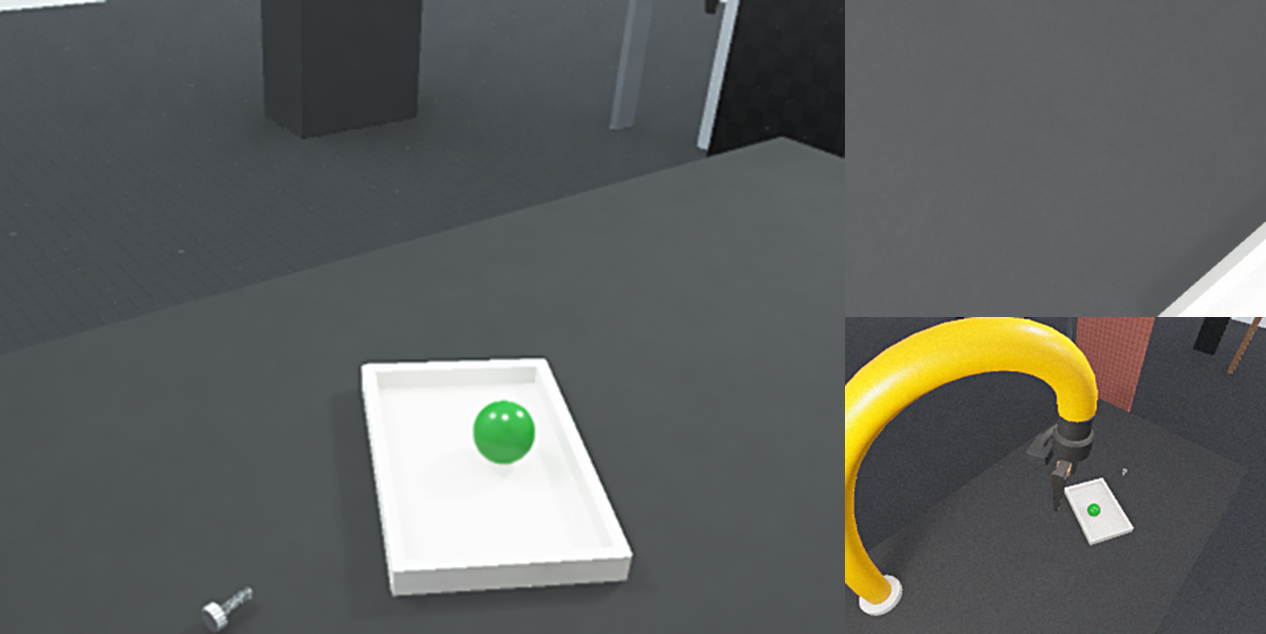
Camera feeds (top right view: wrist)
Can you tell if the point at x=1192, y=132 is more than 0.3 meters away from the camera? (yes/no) Yes
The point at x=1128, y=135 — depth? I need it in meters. 0.37 meters
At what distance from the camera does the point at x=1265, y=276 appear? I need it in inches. 15 inches
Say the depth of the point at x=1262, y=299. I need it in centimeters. 38 centimeters
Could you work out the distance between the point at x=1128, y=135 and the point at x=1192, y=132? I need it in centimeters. 3 centimeters
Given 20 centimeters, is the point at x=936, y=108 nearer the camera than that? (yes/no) No
